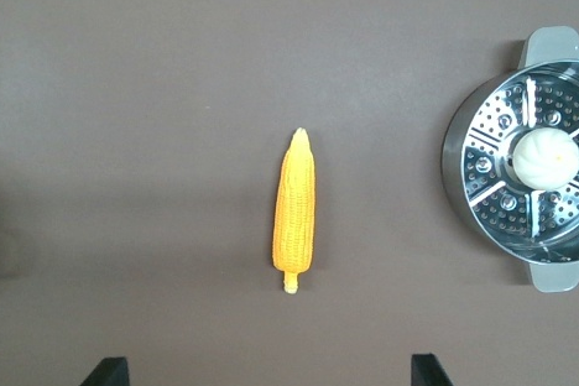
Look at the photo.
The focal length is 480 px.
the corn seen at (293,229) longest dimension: 21 cm
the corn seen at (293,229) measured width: 5 cm
